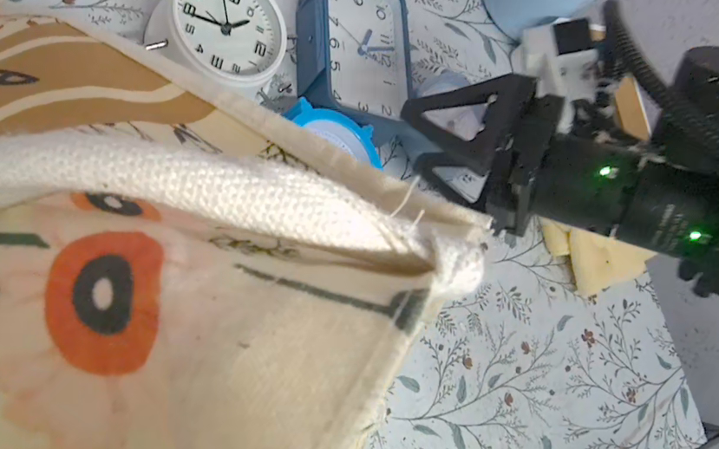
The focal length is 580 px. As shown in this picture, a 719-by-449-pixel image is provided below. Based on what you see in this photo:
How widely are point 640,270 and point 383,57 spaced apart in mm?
385

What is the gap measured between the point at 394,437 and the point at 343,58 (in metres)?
0.307

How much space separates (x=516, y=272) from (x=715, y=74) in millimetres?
290

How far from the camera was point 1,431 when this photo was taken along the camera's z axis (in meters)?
0.116

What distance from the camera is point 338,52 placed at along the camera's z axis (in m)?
0.524

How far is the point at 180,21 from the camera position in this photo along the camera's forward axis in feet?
1.386

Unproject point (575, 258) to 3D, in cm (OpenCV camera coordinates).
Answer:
(21.6, 3.6, 67.9)

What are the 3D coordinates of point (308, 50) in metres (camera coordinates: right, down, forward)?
(-0.051, -0.143, 0.523)

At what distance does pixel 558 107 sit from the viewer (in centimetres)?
41.1

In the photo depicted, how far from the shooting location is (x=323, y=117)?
49.2cm

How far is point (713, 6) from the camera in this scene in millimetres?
787

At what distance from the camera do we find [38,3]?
1.329 feet

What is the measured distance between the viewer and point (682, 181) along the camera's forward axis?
40.3 cm

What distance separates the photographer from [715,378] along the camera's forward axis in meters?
0.814

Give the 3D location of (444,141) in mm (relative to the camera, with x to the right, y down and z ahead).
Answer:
(54, -54, 442)

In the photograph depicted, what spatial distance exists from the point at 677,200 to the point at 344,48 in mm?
276

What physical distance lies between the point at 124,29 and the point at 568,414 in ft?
1.745
